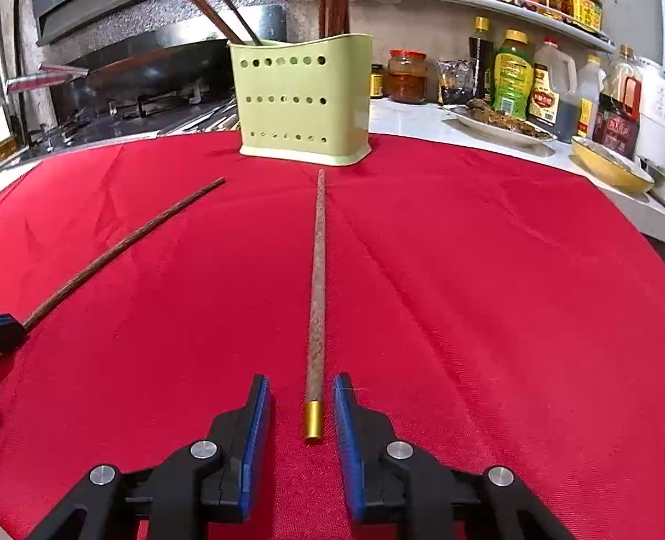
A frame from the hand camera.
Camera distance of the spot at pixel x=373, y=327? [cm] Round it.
16 cm
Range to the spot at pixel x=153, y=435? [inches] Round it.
4 in
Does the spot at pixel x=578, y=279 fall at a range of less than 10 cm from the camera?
no
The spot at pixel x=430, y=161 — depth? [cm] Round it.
35 cm
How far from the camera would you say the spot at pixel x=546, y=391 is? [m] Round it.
0.13 m
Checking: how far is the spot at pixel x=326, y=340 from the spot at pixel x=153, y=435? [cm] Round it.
9 cm
